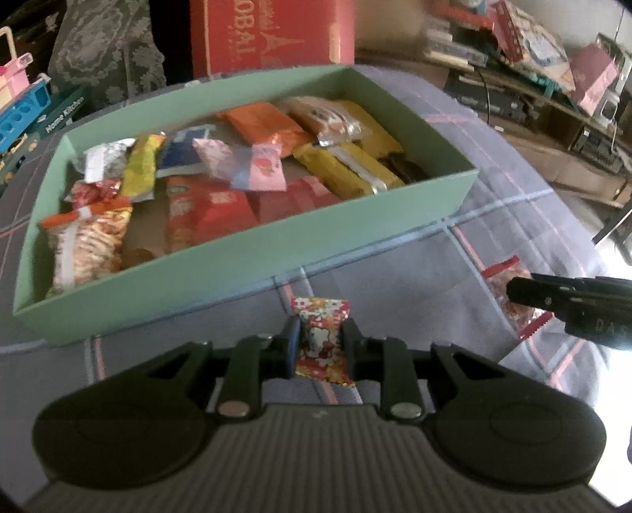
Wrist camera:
Pixel (399,359) sits 8.4 cm from the camera.
Pixel (161,346) appears at a camera distance of 17.1 cm.
A string stretched from pixel (161,346) to pixel (249,243) would measure 9.5 cm.
The range from the camera to pixel (249,243) is 16.8 cm.
The image puts pixel (284,227) at a depth of 17.1 cm.
The Euclidean distance from pixel (453,219) to pixel (377,273) measures 10.5 cm.
Given pixel (453,219) and pixel (377,273), the farther one from the lens is pixel (453,219).
Pixel (127,107) and pixel (399,359) are 35.2 cm apart.
